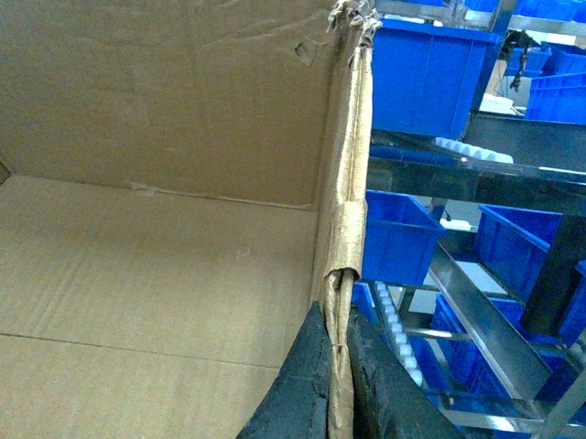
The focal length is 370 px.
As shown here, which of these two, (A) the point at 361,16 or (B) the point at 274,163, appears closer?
(A) the point at 361,16

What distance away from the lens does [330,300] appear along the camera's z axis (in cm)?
9.1

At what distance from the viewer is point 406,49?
1.992 ft

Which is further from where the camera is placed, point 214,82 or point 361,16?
point 214,82

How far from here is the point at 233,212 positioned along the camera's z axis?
0.33m

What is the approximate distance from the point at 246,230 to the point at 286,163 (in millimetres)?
71

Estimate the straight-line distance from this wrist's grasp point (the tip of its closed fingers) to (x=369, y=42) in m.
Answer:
0.12

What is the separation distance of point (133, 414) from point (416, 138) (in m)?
0.63

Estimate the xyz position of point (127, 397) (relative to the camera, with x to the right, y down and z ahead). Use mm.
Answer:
(-110, 109, 233)

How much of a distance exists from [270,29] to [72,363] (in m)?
0.25

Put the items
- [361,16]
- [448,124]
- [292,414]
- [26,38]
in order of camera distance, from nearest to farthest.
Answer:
[292,414]
[361,16]
[26,38]
[448,124]

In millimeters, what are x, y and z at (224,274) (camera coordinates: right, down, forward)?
(-60, 38, 292)

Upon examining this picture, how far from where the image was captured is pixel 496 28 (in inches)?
32.11

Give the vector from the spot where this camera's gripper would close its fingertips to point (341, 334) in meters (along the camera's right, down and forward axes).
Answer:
(0.001, 0.001, -0.018)

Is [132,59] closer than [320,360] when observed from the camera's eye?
No

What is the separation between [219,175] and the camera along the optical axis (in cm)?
30.9

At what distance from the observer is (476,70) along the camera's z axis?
0.63 metres

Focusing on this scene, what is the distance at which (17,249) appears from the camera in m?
0.30

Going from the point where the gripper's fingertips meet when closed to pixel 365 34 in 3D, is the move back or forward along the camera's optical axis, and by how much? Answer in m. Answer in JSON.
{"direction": "forward", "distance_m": 0.063}

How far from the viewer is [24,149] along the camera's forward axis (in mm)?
312

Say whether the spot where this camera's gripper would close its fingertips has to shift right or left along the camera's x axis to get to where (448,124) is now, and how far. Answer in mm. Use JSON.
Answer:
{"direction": "right", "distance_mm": 265}

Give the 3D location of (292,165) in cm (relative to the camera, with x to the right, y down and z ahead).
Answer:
(-0.6, -4.9, 28.7)

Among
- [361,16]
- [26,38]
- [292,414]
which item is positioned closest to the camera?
[292,414]

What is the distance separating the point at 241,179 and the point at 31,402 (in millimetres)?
209

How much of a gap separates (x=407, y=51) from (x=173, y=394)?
1.996 ft

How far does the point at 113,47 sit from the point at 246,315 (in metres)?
0.20

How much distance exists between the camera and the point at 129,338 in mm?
256
